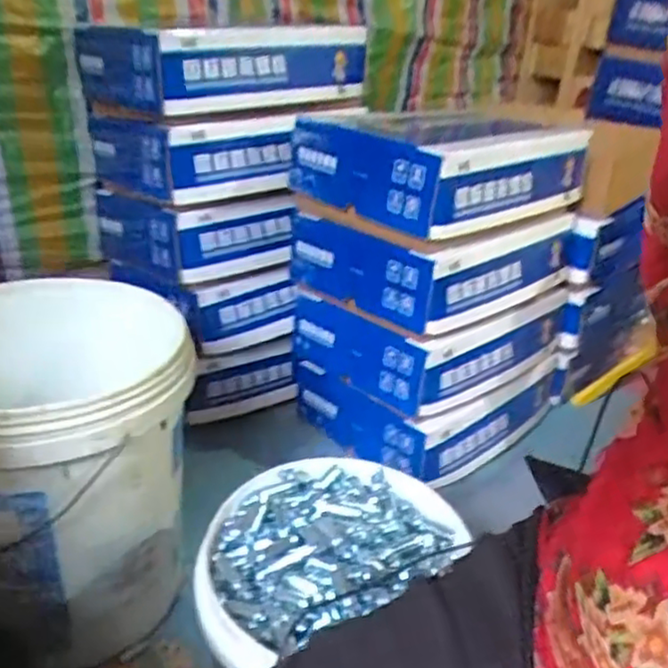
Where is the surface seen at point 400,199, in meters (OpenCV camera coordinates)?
(0.087, -0.178, 0.893)

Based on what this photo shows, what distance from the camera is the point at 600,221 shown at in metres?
1.134

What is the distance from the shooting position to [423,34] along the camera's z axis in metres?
1.391

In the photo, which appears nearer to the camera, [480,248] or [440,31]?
[480,248]

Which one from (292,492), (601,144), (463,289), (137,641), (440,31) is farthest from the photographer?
(440,31)

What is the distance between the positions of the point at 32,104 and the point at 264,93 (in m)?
0.452

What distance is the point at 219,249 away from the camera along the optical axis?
1096 millimetres

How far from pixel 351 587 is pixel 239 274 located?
2.092 ft

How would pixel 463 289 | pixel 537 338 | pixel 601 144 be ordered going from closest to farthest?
pixel 463 289, pixel 601 144, pixel 537 338

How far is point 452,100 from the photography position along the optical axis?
5.126 ft

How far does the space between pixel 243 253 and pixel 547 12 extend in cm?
97.9

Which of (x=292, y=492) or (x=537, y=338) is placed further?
(x=537, y=338)

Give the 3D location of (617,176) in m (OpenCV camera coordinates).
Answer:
(0.458, -0.254, 1.096)

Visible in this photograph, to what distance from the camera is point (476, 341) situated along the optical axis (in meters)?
1.030

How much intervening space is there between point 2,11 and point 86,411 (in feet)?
2.727

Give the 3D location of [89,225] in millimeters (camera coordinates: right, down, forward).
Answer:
(-462, -205, 1282)

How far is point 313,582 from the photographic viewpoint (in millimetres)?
615

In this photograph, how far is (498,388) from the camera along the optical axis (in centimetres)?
111.2

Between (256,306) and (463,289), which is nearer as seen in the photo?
(463,289)

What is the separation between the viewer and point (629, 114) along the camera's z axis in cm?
148.0

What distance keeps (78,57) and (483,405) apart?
0.884 metres

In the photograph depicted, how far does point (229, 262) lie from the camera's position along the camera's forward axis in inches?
43.66

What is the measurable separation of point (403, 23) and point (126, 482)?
106.5 cm
